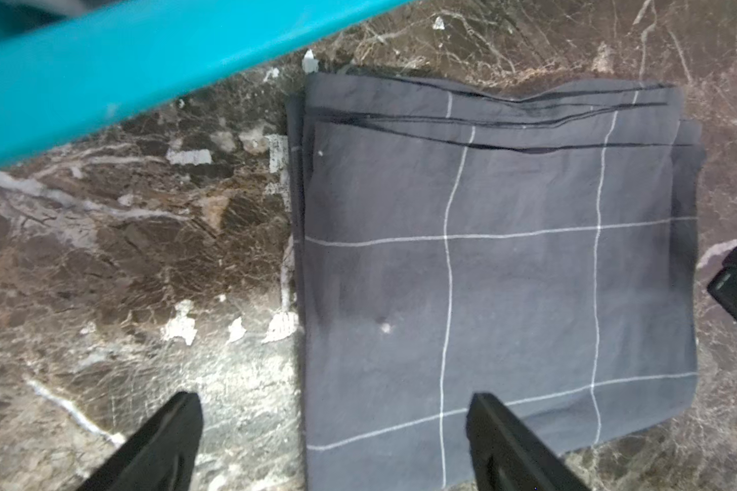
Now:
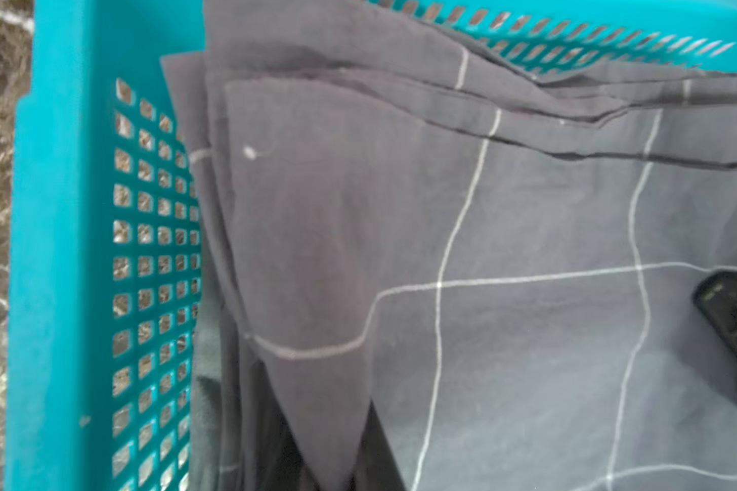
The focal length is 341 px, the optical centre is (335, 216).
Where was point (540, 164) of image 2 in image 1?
moved
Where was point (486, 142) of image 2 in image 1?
moved
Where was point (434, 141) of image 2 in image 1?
moved
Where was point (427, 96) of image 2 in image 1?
moved
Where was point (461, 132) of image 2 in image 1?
moved
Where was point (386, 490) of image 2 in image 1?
on the gripper
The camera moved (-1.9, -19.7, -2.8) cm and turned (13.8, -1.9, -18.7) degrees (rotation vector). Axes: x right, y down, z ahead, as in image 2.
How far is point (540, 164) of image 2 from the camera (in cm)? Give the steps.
Same point in image 1: it moved, so can't triangulate
Estimated depth ≈ 11.9 cm
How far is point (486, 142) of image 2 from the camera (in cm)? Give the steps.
Same point in image 1: it moved, so can't triangulate
Estimated depth ≈ 11.3 cm
